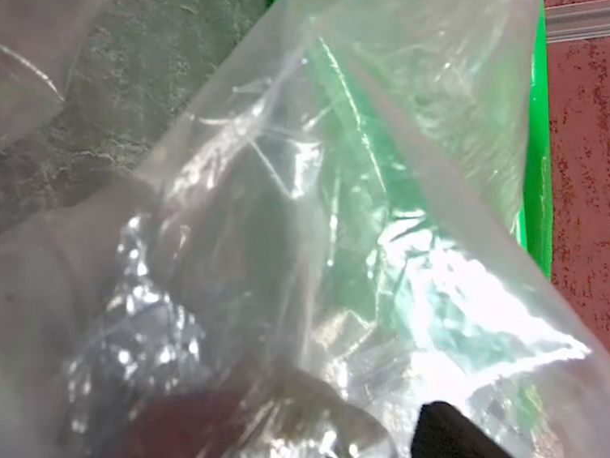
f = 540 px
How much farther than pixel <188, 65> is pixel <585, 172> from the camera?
0.565 meters
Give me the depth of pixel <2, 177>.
0.122 meters
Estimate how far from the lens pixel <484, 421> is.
0.191 meters
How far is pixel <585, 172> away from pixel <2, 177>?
0.752 meters
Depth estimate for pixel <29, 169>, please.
0.130 meters
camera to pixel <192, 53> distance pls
0.199 meters
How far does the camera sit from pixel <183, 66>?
0.194 meters
